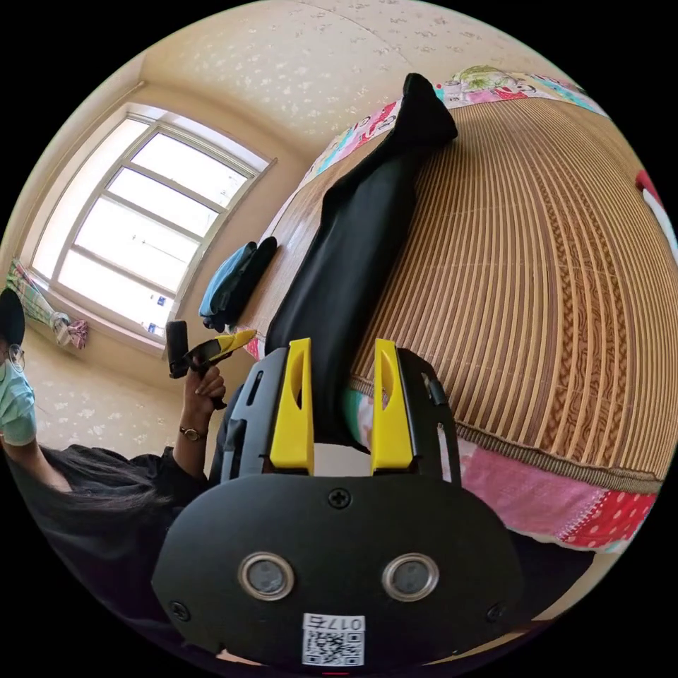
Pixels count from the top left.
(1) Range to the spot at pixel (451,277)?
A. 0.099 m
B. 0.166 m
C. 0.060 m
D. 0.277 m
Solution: B
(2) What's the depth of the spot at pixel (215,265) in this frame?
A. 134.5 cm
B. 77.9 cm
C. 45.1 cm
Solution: A
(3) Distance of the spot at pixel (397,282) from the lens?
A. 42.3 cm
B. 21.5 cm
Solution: B
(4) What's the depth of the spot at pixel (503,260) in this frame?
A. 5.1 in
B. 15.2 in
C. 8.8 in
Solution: A
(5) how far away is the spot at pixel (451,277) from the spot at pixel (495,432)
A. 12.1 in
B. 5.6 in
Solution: B
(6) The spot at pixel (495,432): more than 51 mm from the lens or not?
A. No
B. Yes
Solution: B
